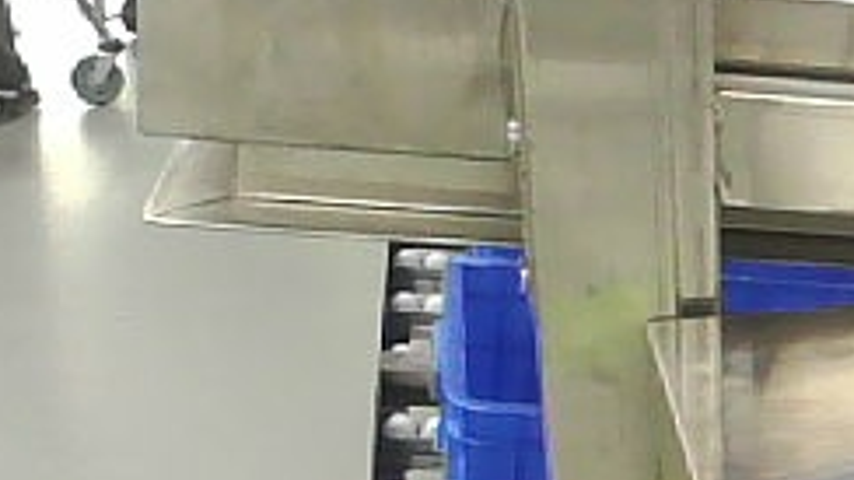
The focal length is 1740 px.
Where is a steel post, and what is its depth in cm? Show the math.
Position in the image: (603, 75)
Edges: (518, 168), (711, 162)
Span in the image = √((711 − 518)² + (168 − 162)²) = 193 px
Actual span ≈ 6.2 cm
Depth = focal length × actual span ÷ span in the image = 1740 × 6.2 ÷ 193 = 55.9 cm
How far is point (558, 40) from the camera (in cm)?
53.6
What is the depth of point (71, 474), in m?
2.040
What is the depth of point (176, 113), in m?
0.586
